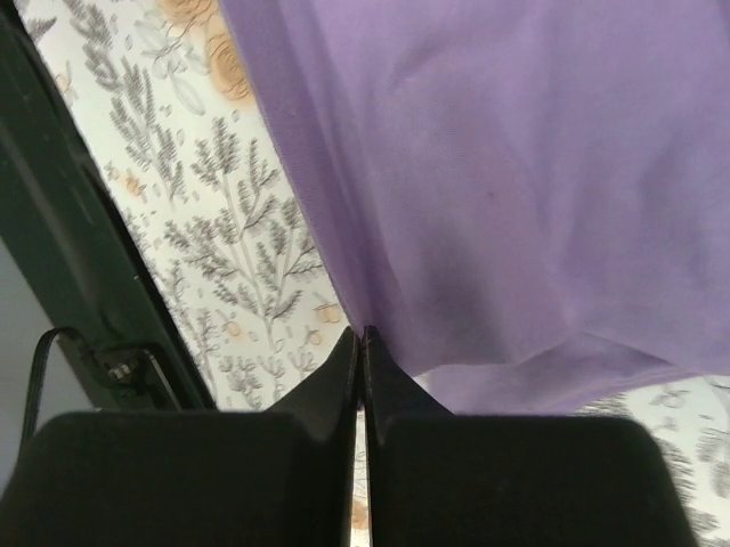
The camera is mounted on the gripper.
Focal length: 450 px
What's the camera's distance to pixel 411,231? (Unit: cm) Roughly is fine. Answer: 17 cm
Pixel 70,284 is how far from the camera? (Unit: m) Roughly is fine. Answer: 0.31 m
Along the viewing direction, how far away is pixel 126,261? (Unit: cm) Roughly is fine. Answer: 27 cm
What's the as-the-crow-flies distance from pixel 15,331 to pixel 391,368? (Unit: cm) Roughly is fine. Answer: 40 cm
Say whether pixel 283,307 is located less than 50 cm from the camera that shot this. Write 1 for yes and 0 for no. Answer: 1
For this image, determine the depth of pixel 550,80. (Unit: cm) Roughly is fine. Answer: 13 cm
